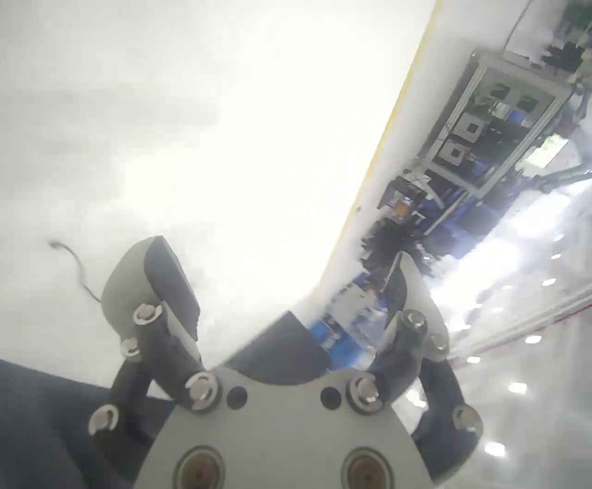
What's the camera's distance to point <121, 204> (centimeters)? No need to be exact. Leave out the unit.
18
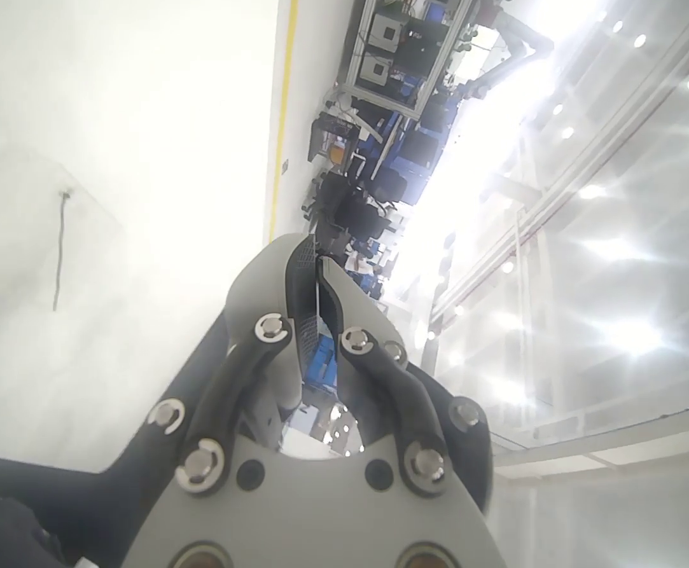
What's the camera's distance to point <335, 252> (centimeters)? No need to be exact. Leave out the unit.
553
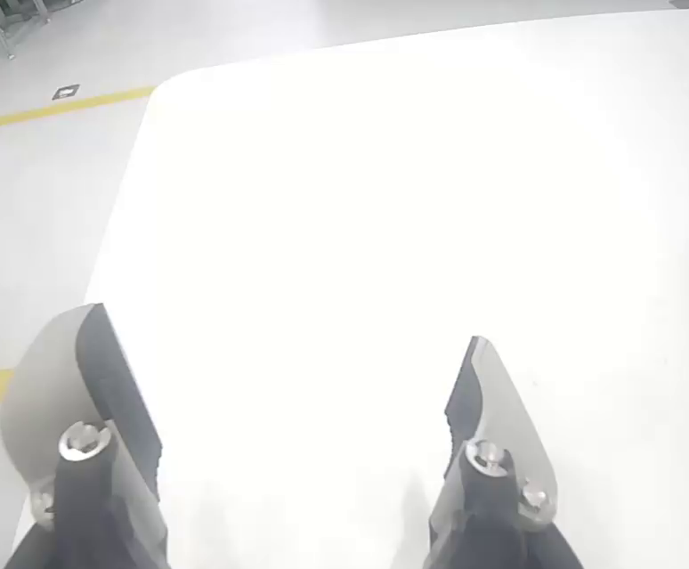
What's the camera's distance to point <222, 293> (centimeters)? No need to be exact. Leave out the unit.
29
